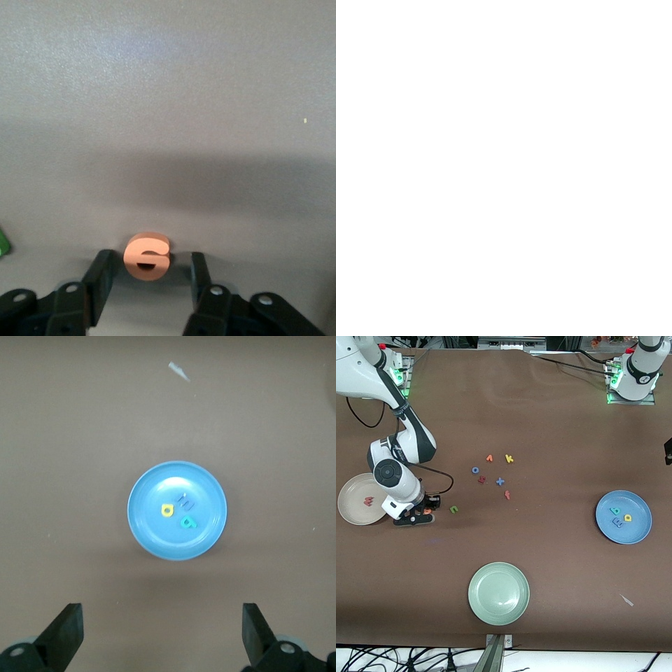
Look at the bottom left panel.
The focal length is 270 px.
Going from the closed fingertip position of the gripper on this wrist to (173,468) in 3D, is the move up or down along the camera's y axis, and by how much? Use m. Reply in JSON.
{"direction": "up", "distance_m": 0.135}

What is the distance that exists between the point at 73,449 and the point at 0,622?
1.319 ft

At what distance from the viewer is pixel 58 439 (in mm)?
561

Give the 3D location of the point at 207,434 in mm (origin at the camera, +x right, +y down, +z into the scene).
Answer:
(81, -142, 550)

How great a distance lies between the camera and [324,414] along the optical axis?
0.538 meters

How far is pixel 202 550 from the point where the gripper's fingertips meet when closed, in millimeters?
385

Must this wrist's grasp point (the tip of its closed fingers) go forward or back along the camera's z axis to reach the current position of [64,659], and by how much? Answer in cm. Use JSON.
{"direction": "back", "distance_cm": 3.5}

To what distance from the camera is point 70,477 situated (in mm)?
565

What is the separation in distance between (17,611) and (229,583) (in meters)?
0.455

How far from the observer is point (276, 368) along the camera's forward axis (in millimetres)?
536

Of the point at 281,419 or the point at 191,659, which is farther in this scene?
the point at 191,659

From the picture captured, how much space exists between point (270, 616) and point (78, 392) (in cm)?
61.5

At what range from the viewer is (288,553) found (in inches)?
22.01

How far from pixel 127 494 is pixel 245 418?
0.941ft

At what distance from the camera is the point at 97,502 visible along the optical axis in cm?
56.6

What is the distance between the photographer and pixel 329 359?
1.742 feet

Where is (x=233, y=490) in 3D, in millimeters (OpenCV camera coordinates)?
(135, -28, 555)

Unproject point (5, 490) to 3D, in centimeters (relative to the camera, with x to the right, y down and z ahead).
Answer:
(-33.3, -2.8, 57.1)

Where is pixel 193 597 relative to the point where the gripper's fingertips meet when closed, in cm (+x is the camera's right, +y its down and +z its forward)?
(5.6, 13.4, 40.8)

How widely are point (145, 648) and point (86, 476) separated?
15.29 inches

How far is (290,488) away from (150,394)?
34.4 centimetres

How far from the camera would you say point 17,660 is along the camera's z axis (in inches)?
3.94

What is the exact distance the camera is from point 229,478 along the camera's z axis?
1.816 ft
